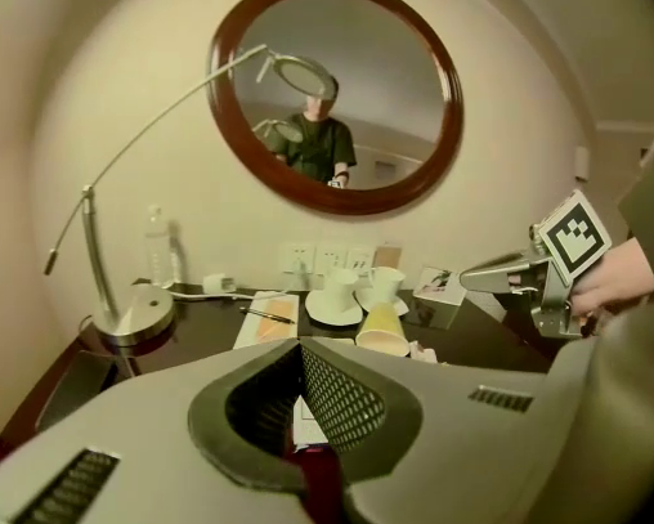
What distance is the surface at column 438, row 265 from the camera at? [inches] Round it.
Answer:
28 inches or so.
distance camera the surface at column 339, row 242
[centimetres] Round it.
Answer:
I'd say 57 centimetres.
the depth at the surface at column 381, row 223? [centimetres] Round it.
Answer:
It's 58 centimetres away.
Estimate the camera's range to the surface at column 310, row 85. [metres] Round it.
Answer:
0.25 metres, roughly.
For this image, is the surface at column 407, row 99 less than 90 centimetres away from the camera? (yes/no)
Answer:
Yes
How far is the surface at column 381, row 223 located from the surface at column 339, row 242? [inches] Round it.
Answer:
Around 6 inches, point to point.
